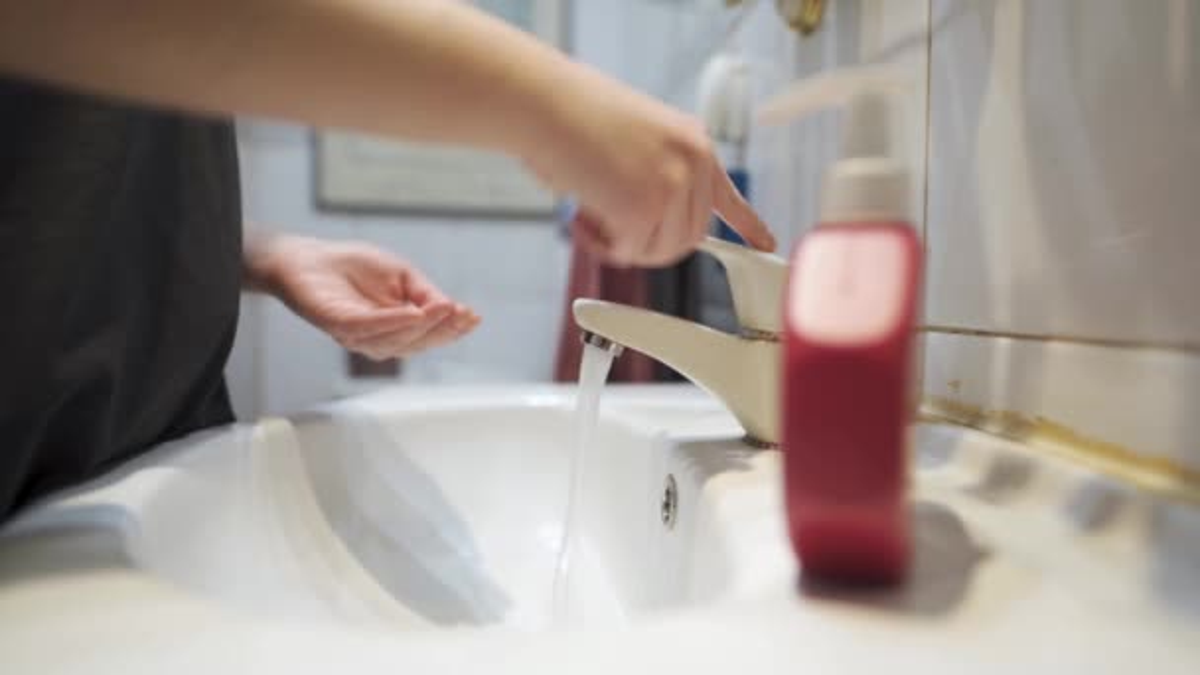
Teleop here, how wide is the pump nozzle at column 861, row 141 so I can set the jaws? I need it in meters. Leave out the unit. 0.040
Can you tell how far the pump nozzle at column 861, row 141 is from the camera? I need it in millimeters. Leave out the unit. 288
